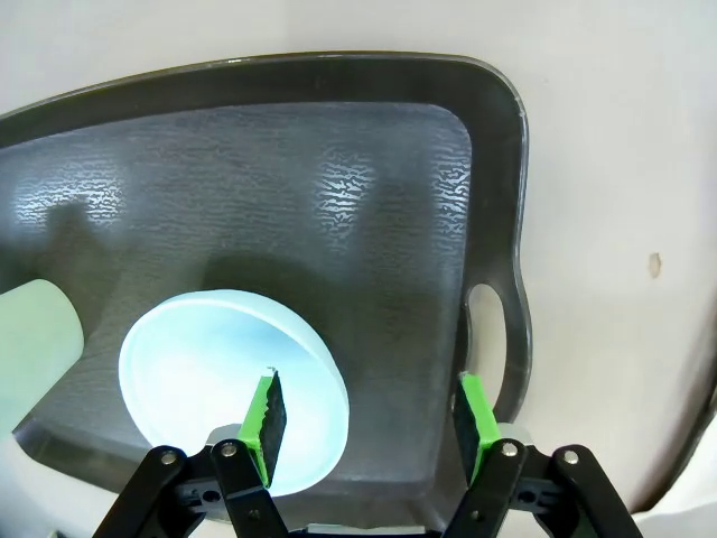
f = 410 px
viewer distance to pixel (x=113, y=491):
10 inches
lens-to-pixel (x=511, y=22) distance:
6 inches
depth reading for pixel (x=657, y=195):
7 inches
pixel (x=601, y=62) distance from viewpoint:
6 inches
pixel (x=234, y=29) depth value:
7 inches
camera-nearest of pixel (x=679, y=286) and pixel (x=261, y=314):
pixel (x=261, y=314)
